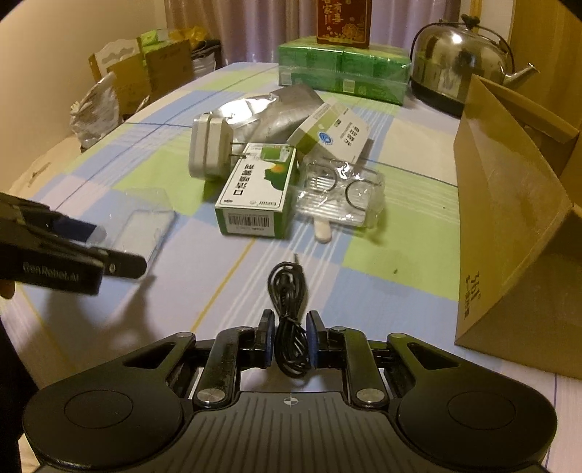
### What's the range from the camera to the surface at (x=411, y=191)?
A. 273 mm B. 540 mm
A

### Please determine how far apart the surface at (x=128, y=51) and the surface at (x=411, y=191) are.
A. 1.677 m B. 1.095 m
A

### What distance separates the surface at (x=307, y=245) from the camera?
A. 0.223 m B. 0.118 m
A

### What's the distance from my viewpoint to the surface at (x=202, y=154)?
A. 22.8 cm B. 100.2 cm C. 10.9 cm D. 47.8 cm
A

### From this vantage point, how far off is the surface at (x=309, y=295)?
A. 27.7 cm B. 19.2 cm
B

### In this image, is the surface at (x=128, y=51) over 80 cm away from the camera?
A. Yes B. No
A

